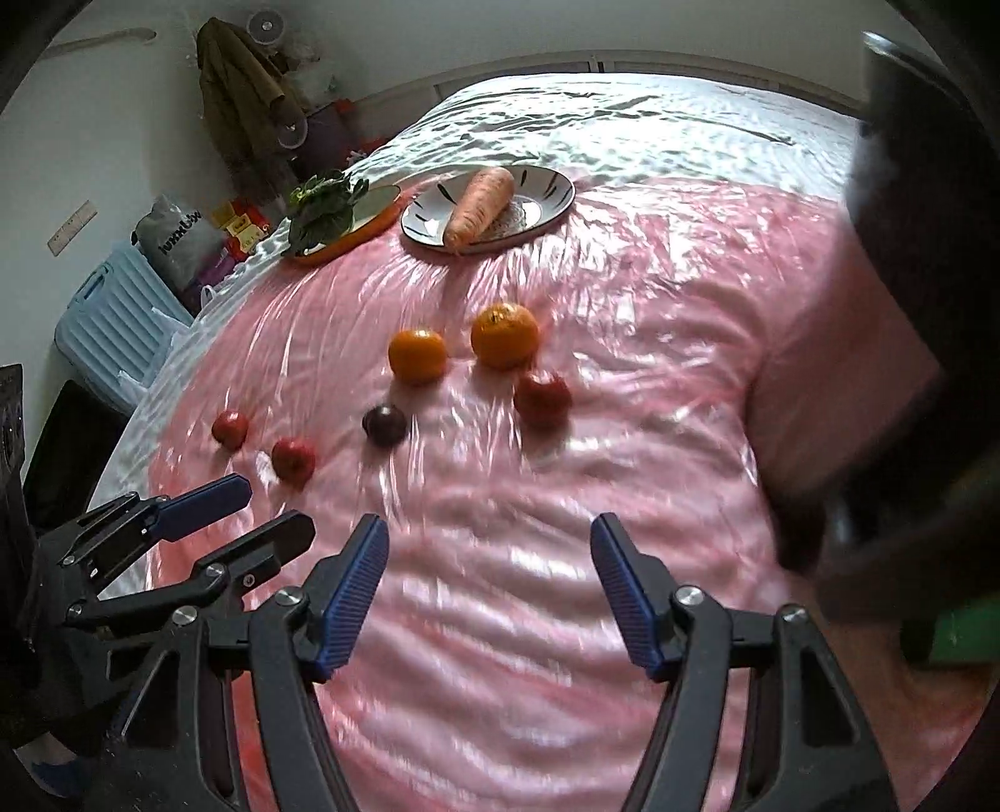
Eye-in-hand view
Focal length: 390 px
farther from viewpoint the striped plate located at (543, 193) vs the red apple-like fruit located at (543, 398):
The striped plate.
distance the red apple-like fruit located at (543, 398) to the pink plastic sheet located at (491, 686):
5.9 inches.
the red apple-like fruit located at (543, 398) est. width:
1.3 inches.
